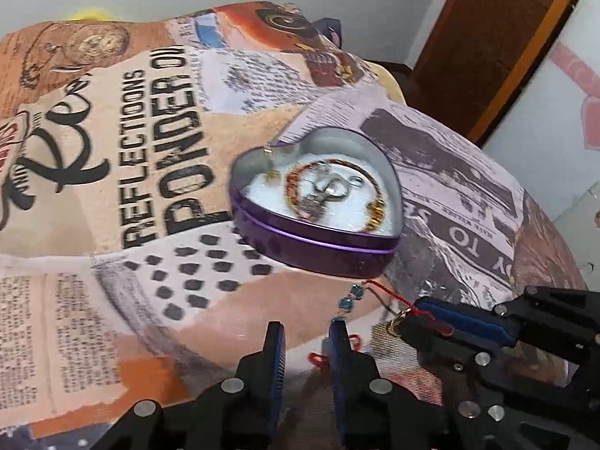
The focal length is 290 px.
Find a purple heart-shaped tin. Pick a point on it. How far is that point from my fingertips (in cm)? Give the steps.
Where the fingertips would meet: pixel (308, 334), depth: about 13.1 cm
Purple heart-shaped tin: pixel (322, 246), depth: about 14.2 cm
Ahead = object depth - fingertip depth = 14.2 - 13.1 = 1.1 cm
Right of the fingertips: about 0.7 cm
Down from the fingertips: about -4.0 cm
Total distance = sqrt(ahead^2 + right^2 + down^2) = sqrt(1.1^2 + 0.7^2 + (-4.0)^2) = 4.2 cm
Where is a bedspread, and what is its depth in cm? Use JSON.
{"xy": [119, 246], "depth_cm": 14.6}
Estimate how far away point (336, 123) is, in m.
0.24
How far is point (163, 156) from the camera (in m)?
0.19
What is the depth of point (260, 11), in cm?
49.1
